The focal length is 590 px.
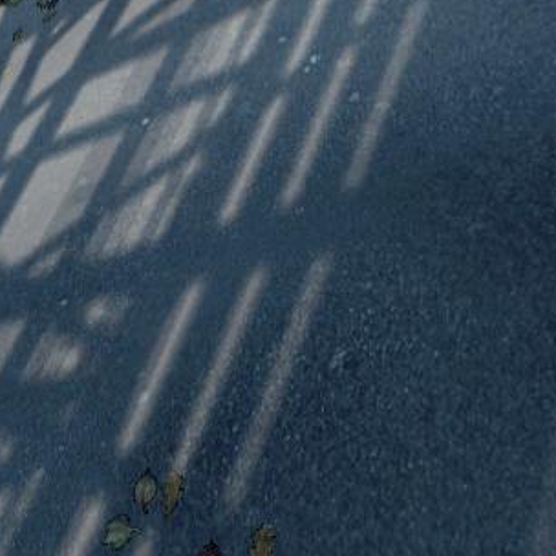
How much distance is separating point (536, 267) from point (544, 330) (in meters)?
0.27

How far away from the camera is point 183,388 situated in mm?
2653

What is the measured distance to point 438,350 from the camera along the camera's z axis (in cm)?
224

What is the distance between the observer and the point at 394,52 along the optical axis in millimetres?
3340

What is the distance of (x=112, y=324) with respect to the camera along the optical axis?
3.11 meters

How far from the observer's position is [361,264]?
8.63 feet

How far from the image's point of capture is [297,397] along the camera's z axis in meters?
2.37

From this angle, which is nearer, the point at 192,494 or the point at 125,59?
the point at 192,494

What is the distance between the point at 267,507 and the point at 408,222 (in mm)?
1358

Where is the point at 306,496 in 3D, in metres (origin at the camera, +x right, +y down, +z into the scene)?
(0.11, 0.83, 2.10)

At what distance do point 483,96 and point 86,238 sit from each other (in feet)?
7.59

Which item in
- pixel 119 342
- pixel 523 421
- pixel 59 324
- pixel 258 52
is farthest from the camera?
pixel 258 52

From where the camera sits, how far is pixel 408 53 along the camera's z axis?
3280 mm

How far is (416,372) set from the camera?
87.5 inches

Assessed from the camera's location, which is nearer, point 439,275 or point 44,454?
point 439,275

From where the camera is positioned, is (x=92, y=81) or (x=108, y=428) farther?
(x=92, y=81)

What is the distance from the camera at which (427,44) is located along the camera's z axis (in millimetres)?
3257

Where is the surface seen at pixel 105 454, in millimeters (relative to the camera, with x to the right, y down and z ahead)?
(-821, 841, 2627)

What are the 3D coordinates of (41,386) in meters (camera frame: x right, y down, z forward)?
(-1.30, 0.61, 3.09)

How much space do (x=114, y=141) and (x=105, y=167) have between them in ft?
0.74

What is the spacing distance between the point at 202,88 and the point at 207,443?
2.46m

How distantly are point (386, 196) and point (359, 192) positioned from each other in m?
0.14

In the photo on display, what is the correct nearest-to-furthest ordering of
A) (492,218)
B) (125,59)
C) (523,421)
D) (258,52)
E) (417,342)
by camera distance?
(523,421) → (417,342) → (492,218) → (258,52) → (125,59)
